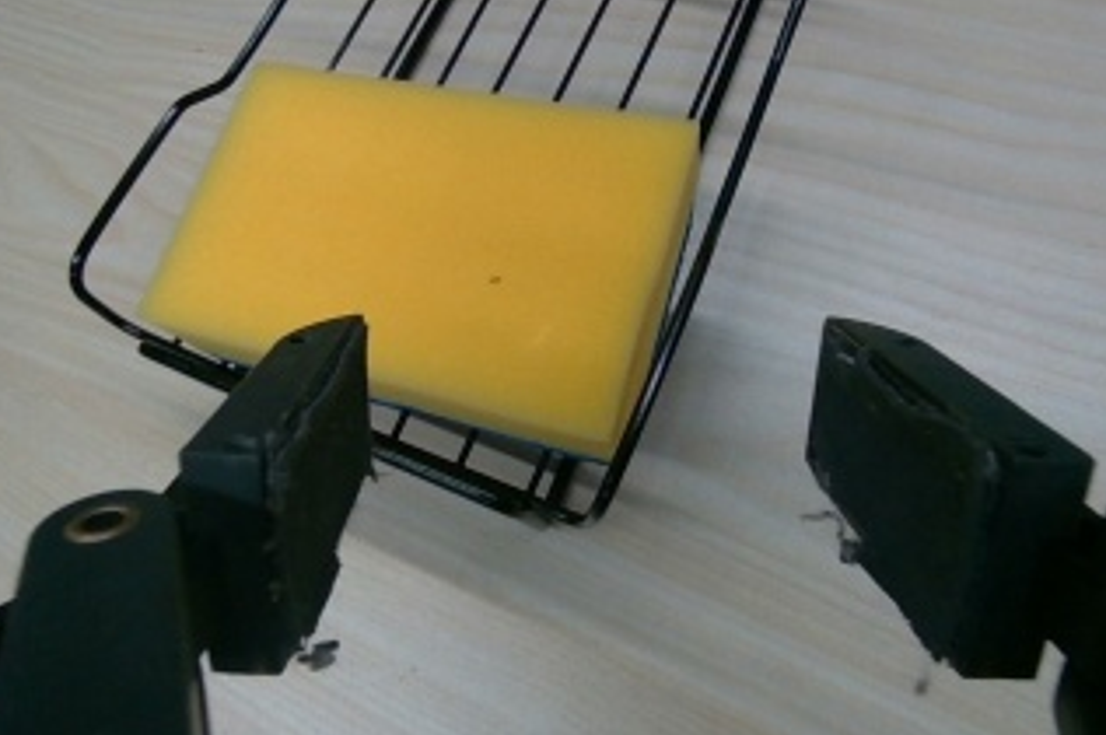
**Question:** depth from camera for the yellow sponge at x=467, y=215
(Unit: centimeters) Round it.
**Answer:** 16 cm

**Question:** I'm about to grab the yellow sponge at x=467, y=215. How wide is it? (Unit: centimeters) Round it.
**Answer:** 7 cm

